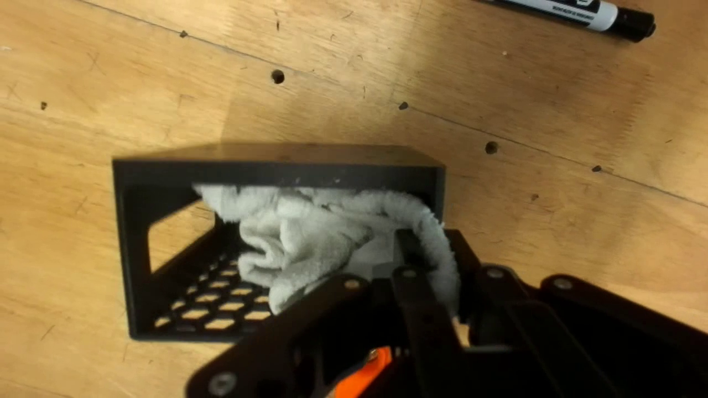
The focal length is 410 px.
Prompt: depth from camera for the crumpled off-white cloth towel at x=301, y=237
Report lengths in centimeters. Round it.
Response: 18cm

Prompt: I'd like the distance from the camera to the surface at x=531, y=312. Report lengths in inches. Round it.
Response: 4in

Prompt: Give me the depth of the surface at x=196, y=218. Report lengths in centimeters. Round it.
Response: 30cm

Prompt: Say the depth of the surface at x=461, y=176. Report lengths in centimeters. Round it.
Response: 29cm

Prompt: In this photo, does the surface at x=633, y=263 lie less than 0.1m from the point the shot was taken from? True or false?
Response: False

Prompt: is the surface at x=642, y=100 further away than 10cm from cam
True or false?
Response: True

